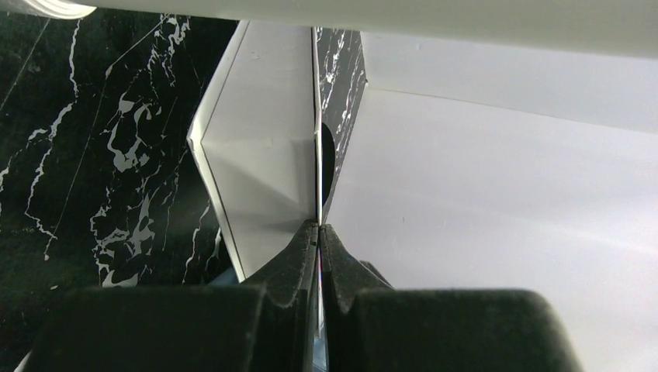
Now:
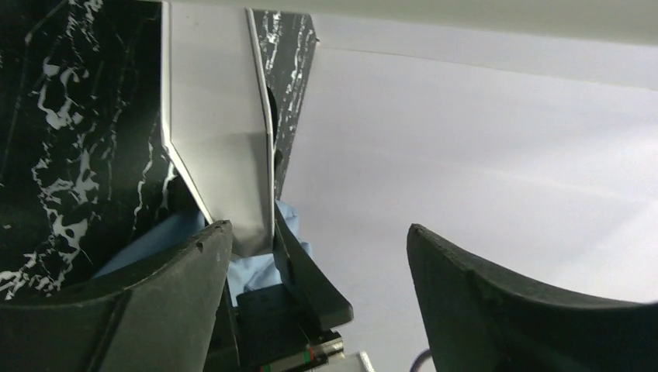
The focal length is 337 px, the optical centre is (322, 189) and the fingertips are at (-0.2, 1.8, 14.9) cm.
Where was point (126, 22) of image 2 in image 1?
[204, 57]
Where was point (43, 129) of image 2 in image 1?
[108, 173]
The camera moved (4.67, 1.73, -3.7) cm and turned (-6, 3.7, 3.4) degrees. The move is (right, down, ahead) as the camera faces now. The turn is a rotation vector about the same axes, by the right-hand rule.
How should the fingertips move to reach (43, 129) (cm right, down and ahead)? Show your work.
In image 1: (108, 173)
Lens distortion: small, but the point shifts too little to triangulate reliably
Depth by eye ≈ 20.5 cm
Right of the camera ≈ -17.3 cm
Down from the camera ≈ -3.7 cm
Offset = (right, down, depth) - fingertips = (-17.3, -3.7, 20.5) - (-0.2, 1.8, 14.9) = (-17.1, -5.5, 5.6) cm
Is that point where the fingertips would close? no
